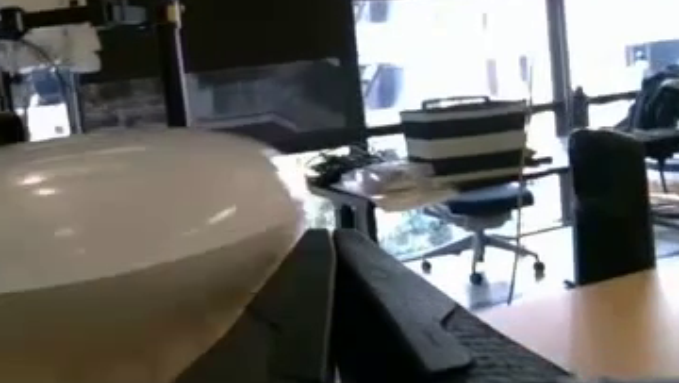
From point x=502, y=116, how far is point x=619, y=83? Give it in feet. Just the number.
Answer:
7.7
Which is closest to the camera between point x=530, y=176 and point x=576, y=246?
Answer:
point x=576, y=246
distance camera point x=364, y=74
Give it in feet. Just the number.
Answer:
11.5
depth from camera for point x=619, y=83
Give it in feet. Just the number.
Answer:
13.4
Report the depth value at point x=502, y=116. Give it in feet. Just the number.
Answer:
7.0
